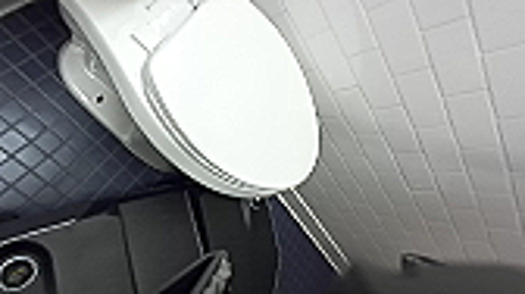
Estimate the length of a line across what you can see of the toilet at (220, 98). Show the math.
Actual size ≈ 64.5 cm
Endpoints: (76, 98), (310, 98)
Size in pixels = 310 - 76 = 234 px
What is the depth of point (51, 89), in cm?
75.5
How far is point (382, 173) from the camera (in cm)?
85.8
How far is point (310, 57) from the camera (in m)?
0.69
